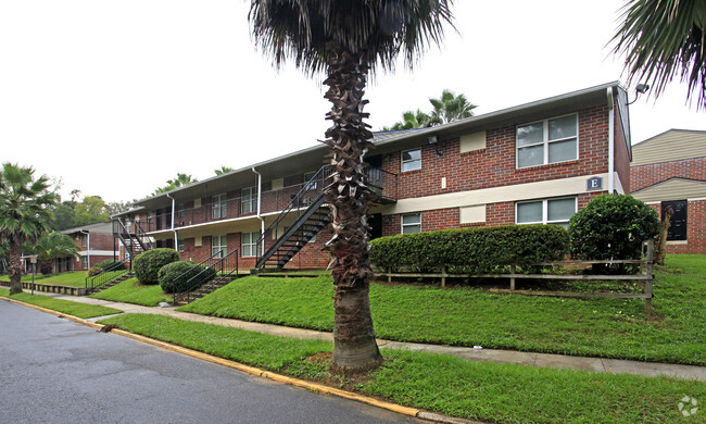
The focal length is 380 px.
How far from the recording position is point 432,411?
13.3 feet

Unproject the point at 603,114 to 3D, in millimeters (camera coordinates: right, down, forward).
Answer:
(7116, -2763, 10797)

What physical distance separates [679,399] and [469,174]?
9.98 m

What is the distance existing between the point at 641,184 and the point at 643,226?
17086 mm

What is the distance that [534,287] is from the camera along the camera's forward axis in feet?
29.3

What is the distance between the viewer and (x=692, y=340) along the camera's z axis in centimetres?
571

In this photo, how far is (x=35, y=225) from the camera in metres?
23.1

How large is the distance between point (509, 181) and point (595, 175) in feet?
7.74

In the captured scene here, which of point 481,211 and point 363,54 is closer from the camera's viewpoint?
point 363,54

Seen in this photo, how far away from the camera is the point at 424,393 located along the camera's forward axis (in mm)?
4383

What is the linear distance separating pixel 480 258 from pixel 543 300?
5.74 ft

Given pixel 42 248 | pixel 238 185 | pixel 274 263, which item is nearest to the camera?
pixel 274 263

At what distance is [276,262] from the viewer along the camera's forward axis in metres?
17.0

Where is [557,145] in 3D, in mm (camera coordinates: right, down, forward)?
(6253, -2040, 11602)

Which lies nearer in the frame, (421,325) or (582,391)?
(582,391)

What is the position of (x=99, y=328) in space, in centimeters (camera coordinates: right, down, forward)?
(-708, 326, 1060)

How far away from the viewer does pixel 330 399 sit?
4652 mm

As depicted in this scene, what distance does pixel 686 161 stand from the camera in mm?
20250

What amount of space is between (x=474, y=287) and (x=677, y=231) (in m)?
15.7

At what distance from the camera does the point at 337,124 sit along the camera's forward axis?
18.9 ft

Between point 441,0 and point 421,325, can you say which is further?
point 421,325

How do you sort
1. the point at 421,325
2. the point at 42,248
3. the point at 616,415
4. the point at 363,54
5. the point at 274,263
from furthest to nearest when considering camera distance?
the point at 42,248 → the point at 274,263 → the point at 421,325 → the point at 363,54 → the point at 616,415

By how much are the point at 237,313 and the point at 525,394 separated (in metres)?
8.44
